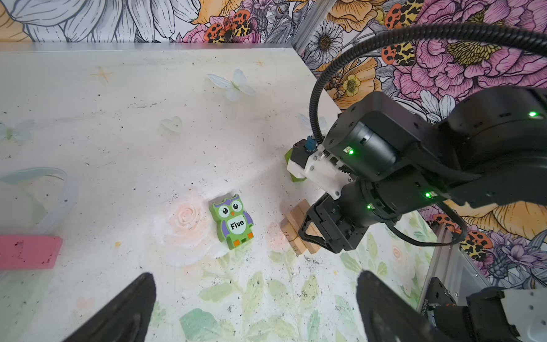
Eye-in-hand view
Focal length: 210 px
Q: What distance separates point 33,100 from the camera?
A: 25.9 centimetres.
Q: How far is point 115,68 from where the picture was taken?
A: 34.4 centimetres.
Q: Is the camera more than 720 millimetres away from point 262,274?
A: No.
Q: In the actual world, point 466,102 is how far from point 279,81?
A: 45.3 centimetres.
